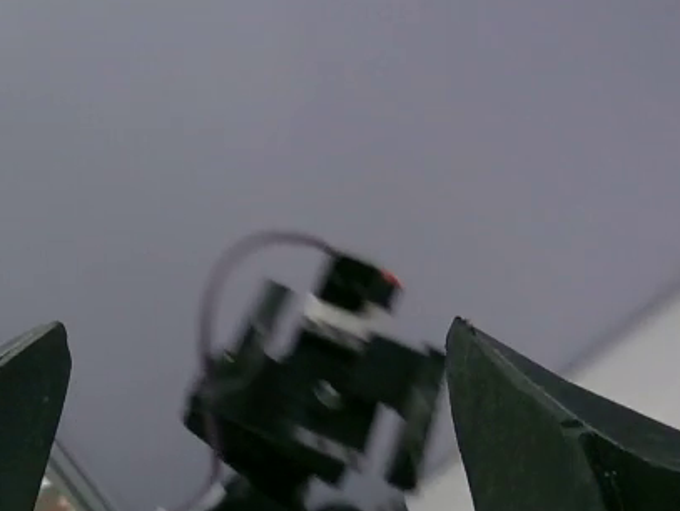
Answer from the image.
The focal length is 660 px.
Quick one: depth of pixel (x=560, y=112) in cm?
85.4 centimeters
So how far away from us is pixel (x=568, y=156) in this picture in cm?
85.6 centimeters
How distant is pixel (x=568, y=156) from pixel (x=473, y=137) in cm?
12.3 centimeters
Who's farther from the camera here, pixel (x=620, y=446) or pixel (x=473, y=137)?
pixel (x=473, y=137)
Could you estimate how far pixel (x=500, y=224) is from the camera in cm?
84.9 centimeters
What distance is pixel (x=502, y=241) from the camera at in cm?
84.9 centimeters
